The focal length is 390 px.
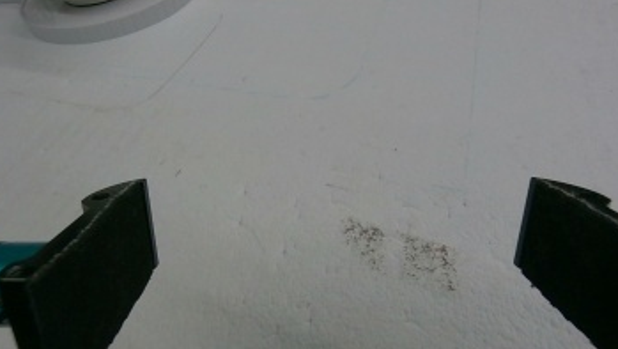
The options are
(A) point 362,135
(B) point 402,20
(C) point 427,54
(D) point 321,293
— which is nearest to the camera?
(D) point 321,293

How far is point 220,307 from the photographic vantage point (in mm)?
160

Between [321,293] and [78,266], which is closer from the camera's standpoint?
[78,266]

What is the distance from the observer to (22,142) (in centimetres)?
24.0

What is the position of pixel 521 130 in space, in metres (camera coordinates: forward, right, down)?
(0.211, 0.114, -0.024)

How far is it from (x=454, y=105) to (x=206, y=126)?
0.487ft

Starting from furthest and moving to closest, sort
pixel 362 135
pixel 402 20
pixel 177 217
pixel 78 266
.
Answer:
1. pixel 402 20
2. pixel 362 135
3. pixel 177 217
4. pixel 78 266

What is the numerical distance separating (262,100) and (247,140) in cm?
3.7

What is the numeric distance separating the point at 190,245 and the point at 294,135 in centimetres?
8.5

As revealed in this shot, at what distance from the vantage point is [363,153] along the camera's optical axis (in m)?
0.210

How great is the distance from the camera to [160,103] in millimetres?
254

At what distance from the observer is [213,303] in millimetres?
161

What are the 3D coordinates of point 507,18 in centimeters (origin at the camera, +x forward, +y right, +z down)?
(28.4, 14.3, -11.3)

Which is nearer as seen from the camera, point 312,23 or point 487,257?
point 487,257

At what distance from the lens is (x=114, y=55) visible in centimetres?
30.0

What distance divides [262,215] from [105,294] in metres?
0.119

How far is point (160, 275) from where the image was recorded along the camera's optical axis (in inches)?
6.73

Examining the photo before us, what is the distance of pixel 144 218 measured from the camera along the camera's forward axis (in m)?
0.087

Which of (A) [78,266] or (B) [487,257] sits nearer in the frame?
(A) [78,266]

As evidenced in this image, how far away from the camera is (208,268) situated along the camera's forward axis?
0.172 meters

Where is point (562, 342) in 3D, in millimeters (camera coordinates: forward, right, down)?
(141, 91, 61)

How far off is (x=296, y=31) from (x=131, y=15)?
0.465 feet

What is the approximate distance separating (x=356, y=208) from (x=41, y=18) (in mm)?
333
